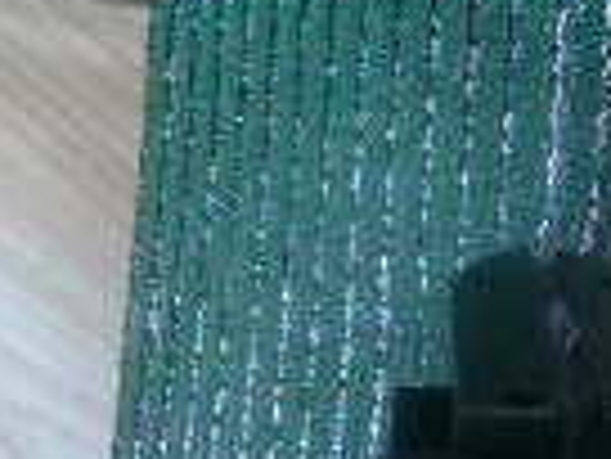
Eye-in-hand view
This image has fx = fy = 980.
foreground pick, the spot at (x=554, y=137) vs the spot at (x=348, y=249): The spot at (x=554, y=137)
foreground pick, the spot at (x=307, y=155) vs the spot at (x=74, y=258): The spot at (x=307, y=155)
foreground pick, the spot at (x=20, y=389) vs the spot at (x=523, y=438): The spot at (x=523, y=438)
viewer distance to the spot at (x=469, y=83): 12.1cm
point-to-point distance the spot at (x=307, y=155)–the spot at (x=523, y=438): 7.6cm
